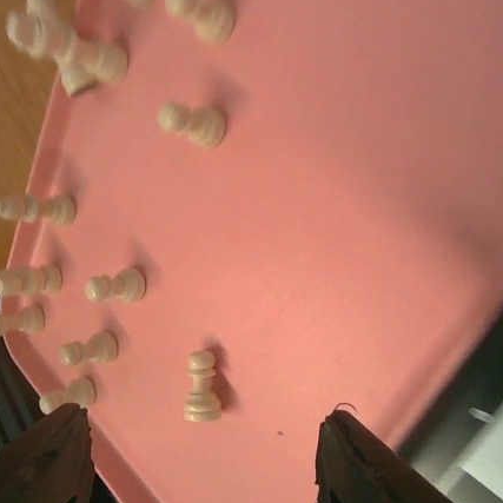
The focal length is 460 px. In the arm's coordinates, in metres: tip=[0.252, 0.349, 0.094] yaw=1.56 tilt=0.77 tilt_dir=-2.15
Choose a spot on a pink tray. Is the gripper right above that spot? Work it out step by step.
Pink tray: pixel (389, 181)
Going straight down, the gripper lands at: (357, 360)
Error right in the image ≈ 0.008 m
Error up in the image ≈ 0.059 m
Image right, in the arm's axes = (cos(yaw), sin(yaw)) = (cos(1.56), sin(1.56)) = (0.011, 1.000)
Image up, in the arm's axes = (-sin(yaw), cos(yaw)) = (-1.000, 0.011)
Move = error right · image right + error up · image up = 0.008 · (0.011, 1.000) + 0.059 · (-1.000, 0.011) = (-0.059, 0.009) m
Target = tip + move = (0.252, 0.349) + (-0.059, 0.009) = (0.193, 0.358) m
Distance to move = √((-0.059)² + 0.009²) = 0.060 m
Lined up (within 0.02 m)? 0.060 ≥ 0.02, so no
